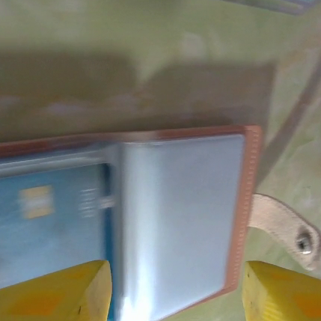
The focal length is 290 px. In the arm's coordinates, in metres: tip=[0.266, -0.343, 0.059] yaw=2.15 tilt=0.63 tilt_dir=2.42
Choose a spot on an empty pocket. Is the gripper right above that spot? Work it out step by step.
Empty pocket: pixel (180, 210)
Going straight down, the gripper lands at: (132, 216)
Offset right in the image ≈ 0.025 m
Offset up in the image ≈ -0.004 m
Image right, in the arm's axes = (cos(yaw), sin(yaw)) = (cos(2.15), sin(2.15)) = (-0.547, 0.837)
Image up, in the arm's axes = (-sin(yaw), cos(yaw)) = (-0.837, -0.547)
Move = offset right × image right + offset up × image up = 0.025 × (-0.547, 0.837) + (-0.004) × (-0.837, -0.547) = (-0.010, 0.023) m
Goal = tip + move = (0.266, -0.343) + (-0.010, 0.023) = (0.256, -0.320) m
Distance to move = √((-0.010)² + 0.023²) = 0.025 m
Lined up (within 0.02 m)? 0.025 ≥ 0.02, so no
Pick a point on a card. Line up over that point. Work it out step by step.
Card: pixel (23, 210)
Going straight down, the gripper lands at: (132, 216)
Offset right in the image ≈ -0.038 m
Offset up in the image ≈ 0.015 m
Image right, in the arm's axes = (cos(yaw), sin(yaw)) = (cos(2.15), sin(2.15)) = (-0.547, 0.837)
Image up, in the arm's axes = (-sin(yaw), cos(yaw)) = (-0.837, -0.547)
Move = offset right × image right + offset up × image up = -0.038 × (-0.547, 0.837) + 0.015 × (-0.837, -0.547) = (0.008, -0.040) m
Goal = tip + move = (0.266, -0.343) + (0.008, -0.040) = (0.274, -0.383) m
Distance to move = √(0.008² + (-0.040)²) = 0.041 m
Lined up before the move (within 0.02 m)? 0.041 ≥ 0.02, so no
